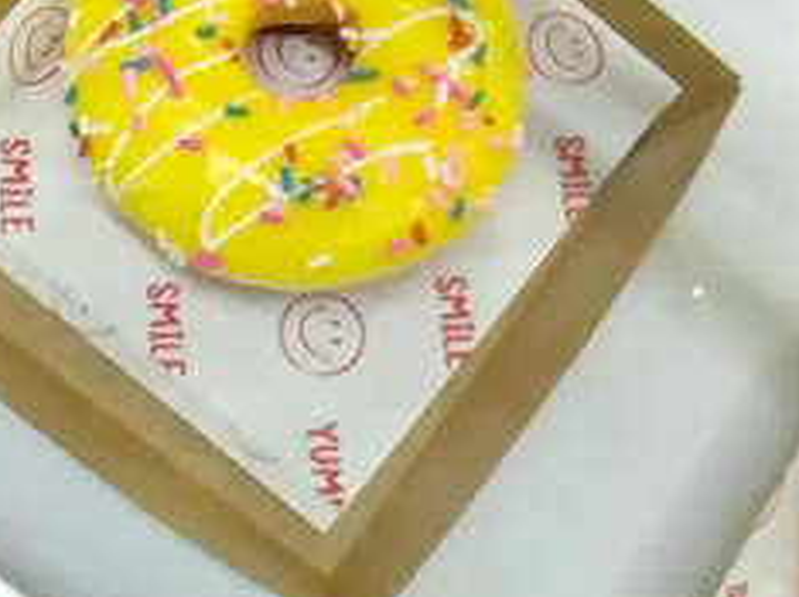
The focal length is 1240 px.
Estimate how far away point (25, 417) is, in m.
0.237
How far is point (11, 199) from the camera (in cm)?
25.4
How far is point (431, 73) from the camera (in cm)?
23.3
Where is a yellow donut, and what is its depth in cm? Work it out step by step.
Position in the image: (257, 185)
Edge pixels: (69, 71), (524, 71)
Apparent size = 524 - 69 = 455 px
Actual size ~ 9.1 cm
Depth = focal length * actual size / apparent size = 1240 * 9.1 / 455 = 24.8 cm
